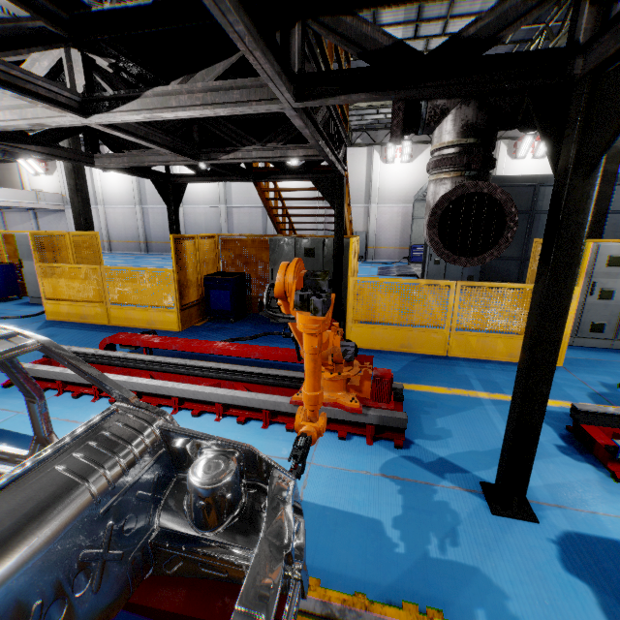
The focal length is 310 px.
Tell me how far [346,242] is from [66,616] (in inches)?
271

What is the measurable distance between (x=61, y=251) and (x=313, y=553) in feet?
34.9

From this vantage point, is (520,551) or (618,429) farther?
(618,429)

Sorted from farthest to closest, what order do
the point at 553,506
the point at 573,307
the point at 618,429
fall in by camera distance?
the point at 573,307 → the point at 618,429 → the point at 553,506

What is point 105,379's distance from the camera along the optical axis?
1994 millimetres

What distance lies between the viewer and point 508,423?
274 cm

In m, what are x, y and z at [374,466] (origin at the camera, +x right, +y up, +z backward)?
(0.68, -1.66, -3.29)

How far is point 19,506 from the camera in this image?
4.31ft

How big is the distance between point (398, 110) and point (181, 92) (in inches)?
71.7

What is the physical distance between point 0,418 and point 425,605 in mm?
5214

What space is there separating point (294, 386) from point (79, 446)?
292cm

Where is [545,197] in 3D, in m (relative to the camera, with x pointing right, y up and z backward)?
(9.39, 4.49, -12.34)

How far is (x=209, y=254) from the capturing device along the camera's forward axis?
28.0 feet

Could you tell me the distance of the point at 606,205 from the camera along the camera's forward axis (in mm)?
7332

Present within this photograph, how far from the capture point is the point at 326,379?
3.55m

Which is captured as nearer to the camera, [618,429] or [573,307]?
[618,429]

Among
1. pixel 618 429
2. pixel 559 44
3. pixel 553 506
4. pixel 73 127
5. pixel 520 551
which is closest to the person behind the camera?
pixel 520 551

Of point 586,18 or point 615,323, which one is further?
point 615,323

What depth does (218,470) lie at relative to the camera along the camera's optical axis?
1810 millimetres

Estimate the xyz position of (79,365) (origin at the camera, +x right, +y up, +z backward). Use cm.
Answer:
(-144, -35, -194)

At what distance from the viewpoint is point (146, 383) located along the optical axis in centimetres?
420

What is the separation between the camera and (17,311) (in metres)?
9.02

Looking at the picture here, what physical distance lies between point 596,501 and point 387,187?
2227 cm
